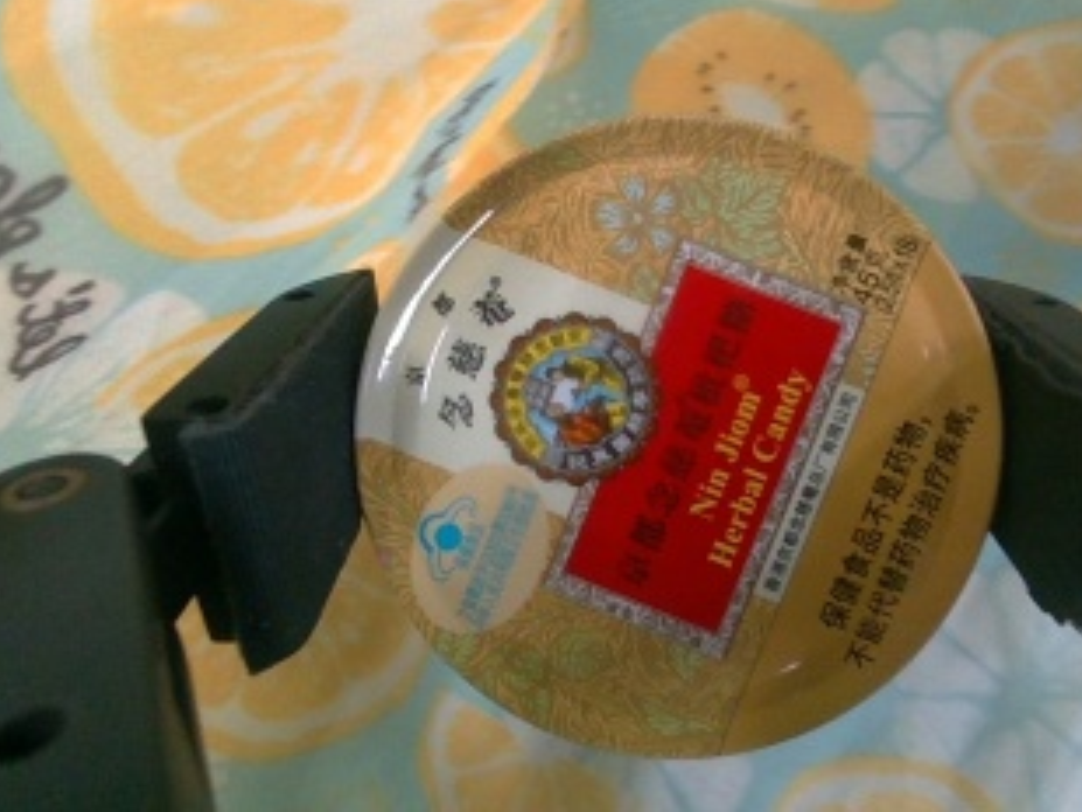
<question>From this photo, how wide is the round tin at x=677, y=411? (in meters)</question>
<answer>Just about 0.066 metres.</answer>
<question>How far into the scene is the round tin at x=677, y=411, counting from the camera? (in meters)</question>
<answer>The depth is 0.076 metres.</answer>
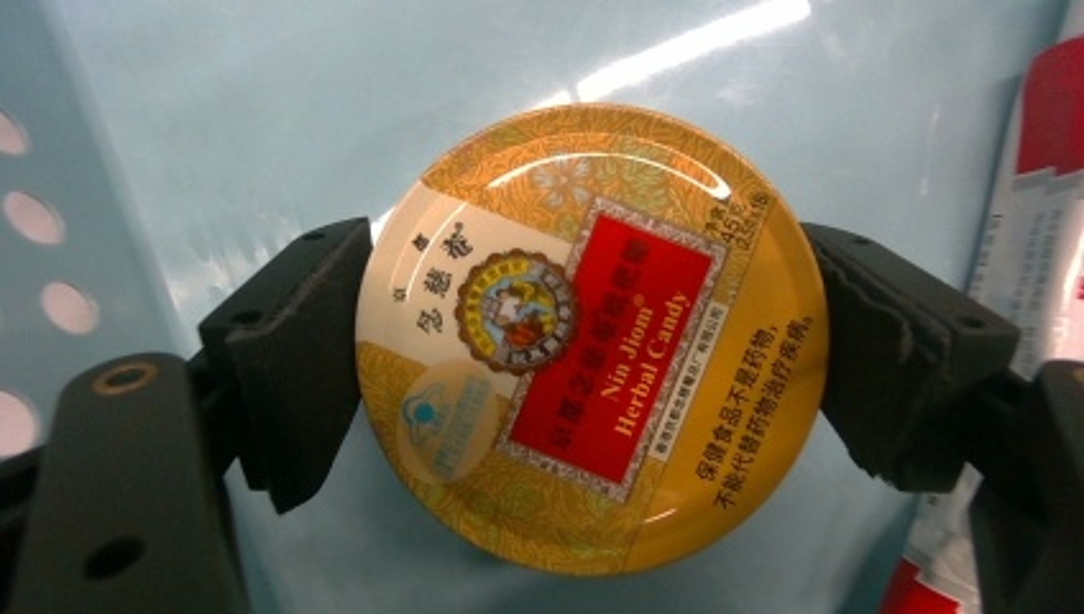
<question>From this photo, how wide is the round yellow tin at x=591, y=315? (in meters)</question>
<answer>Just about 0.065 metres.</answer>
<question>How far into the scene is the round yellow tin at x=591, y=315, counting from the camera? (in meters)</question>
<answer>The depth is 0.075 metres.</answer>
